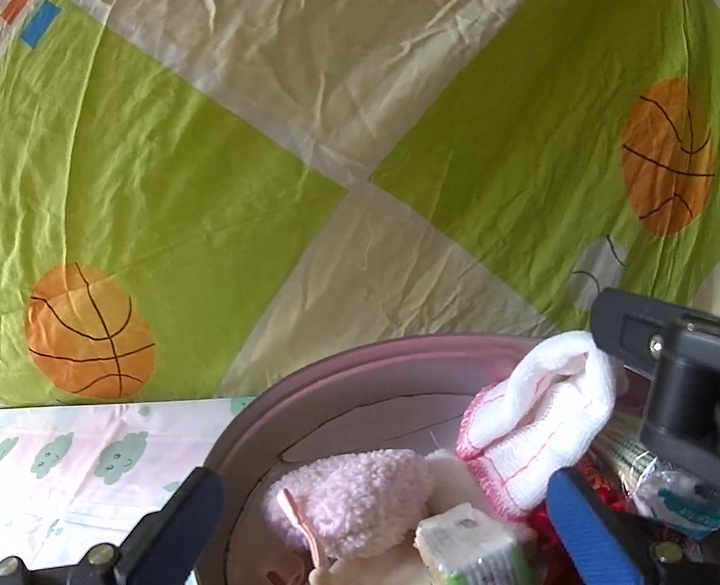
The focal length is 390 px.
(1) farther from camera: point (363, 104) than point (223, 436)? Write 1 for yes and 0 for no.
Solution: 1
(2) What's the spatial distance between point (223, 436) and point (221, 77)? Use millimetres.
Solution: 224 mm
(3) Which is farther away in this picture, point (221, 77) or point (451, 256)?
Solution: point (451, 256)
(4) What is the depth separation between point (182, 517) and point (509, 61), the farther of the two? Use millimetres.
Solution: 161 mm
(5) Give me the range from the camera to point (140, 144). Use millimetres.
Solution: 229 mm
